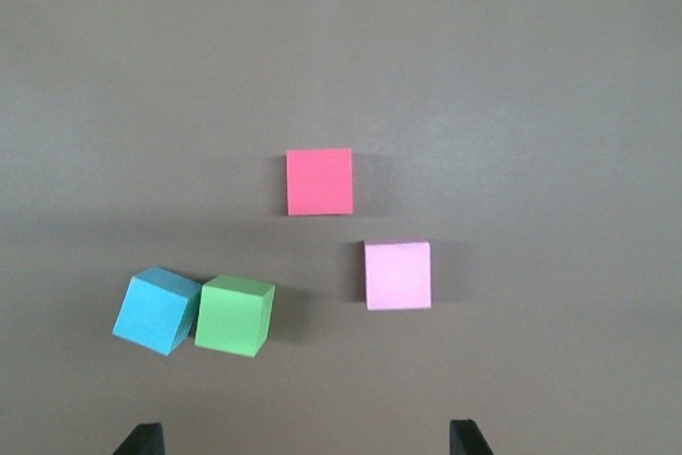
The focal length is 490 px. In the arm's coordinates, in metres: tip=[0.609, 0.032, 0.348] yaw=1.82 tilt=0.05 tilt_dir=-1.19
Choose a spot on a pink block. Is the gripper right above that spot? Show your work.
Pink block: pixel (319, 173)
Going straight down, the gripper lands at: (341, 267)
Gap right in the picture ≈ -0.018 m
Gap up in the picture ≈ 0.096 m
Picture right, in the arm's axes = (cos(yaw), sin(yaw)) = (cos(1.82), sin(1.82)) = (-0.247, 0.969)
Picture up, in the arm's axes = (-sin(yaw), cos(yaw)) = (-0.969, -0.247)
Move = gap right × picture right + gap up × picture up = -0.018 × (-0.247, 0.969) + 0.096 × (-0.969, -0.247) = (-0.089, -0.041) m
Goal = tip + move = (0.609, 0.032) + (-0.089, -0.041) = (0.520, -0.009) m
Length of the move = √((-0.089)² + (-0.041)²) = 0.098 m
Lined up (within 0.02 m)? 0.098 ≥ 0.02, so no
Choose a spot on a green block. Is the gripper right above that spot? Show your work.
Green block: pixel (235, 308)
Going straight down, the gripper lands at: (341, 267)
Gap right in the picture ≈ -0.099 m
Gap up in the picture ≈ -0.028 m
Picture right, in the arm's axes = (cos(yaw), sin(yaw)) = (cos(1.82), sin(1.82)) = (-0.247, 0.969)
Picture up, in the arm's axes = (-sin(yaw), cos(yaw)) = (-0.969, -0.247)
Move = gap right × picture right + gap up × picture up = -0.099 × (-0.247, 0.969) + (-0.028) × (-0.969, -0.247) = (0.052, -0.089) m
Goal = tip + move = (0.609, 0.032) + (0.052, -0.089) = (0.661, -0.057) m
Length of the move = √(0.052² + (-0.089)²) = 0.103 m
Lined up (within 0.02 m)? 0.103 ≥ 0.02, so no
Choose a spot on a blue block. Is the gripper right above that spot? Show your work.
Blue block: pixel (159, 302)
Going straight down, the gripper lands at: (341, 267)
Gap right in the picture ≈ -0.171 m
Gap up in the picture ≈ -0.023 m
Picture right, in the arm's axes = (cos(yaw), sin(yaw)) = (cos(1.82), sin(1.82)) = (-0.247, 0.969)
Picture up, in the arm's axes = (-sin(yaw), cos(yaw)) = (-0.969, -0.247)
Move = gap right × picture right + gap up × picture up = -0.171 × (-0.247, 0.969) + (-0.023) × (-0.969, -0.247) = (0.065, -0.160) m
Goal = tip + move = (0.609, 0.032) + (0.065, -0.160) = (0.674, -0.128) m
Length of the move = √(0.065² + (-0.160)²) = 0.173 m
Lined up (within 0.02 m)? 0.173 ≥ 0.02, so no
